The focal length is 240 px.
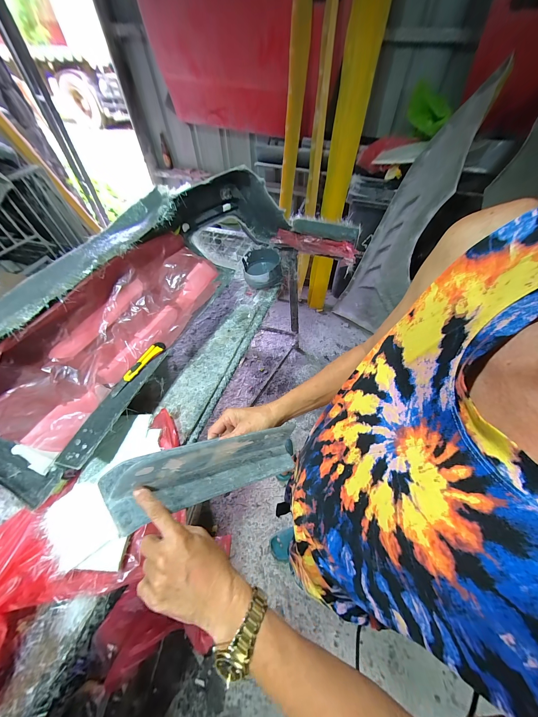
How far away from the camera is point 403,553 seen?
0.665ft

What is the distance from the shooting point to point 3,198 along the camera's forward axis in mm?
1195

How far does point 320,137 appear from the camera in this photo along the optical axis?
135.5 centimetres

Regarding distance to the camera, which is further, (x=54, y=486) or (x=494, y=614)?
(x=54, y=486)

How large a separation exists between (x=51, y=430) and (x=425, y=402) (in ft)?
2.415

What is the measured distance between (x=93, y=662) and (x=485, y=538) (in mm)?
1424

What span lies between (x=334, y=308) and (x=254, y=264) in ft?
3.713

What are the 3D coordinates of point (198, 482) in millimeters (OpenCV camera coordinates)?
(-101, 178, 338)

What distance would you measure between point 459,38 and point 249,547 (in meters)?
2.782

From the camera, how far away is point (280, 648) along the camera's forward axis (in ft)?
0.778

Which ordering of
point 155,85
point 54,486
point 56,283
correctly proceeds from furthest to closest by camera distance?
point 155,85 → point 56,283 → point 54,486

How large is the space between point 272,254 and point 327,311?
1087mm

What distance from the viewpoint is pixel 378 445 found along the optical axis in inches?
9.97

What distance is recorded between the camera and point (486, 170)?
4.101 ft

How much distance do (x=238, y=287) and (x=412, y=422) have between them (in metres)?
0.970

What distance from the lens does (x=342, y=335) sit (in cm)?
186.7

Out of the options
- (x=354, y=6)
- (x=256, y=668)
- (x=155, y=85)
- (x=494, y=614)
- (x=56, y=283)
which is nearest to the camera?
(x=494, y=614)

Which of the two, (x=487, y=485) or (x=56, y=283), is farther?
(x=56, y=283)

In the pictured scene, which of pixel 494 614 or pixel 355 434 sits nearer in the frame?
pixel 494 614

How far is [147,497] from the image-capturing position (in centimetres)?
29.6

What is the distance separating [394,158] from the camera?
4.350 ft

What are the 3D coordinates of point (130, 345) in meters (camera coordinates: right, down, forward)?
(-0.430, -0.040, 0.730)

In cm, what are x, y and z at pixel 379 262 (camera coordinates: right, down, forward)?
(72.8, -63.4, 154.6)
